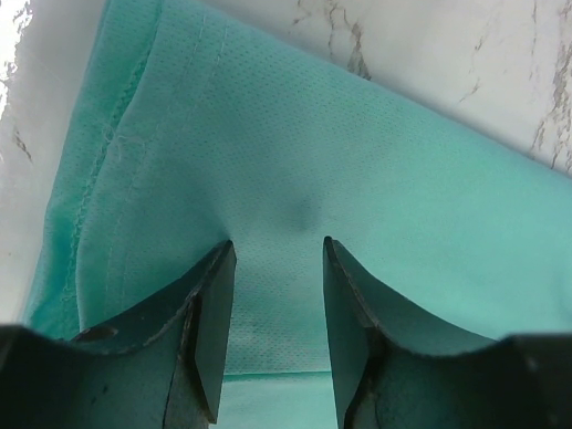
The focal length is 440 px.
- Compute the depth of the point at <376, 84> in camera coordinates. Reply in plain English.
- In camera coordinates, the point at <376, 84> has a depth of 140 mm.
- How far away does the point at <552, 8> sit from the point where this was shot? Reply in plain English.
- Relative to the camera, the point at <552, 8> sits at a depth of 150 mm.
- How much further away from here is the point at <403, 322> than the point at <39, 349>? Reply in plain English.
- Along the optical axis, the point at <403, 322> is offset behind the point at <39, 349> by 46 mm.
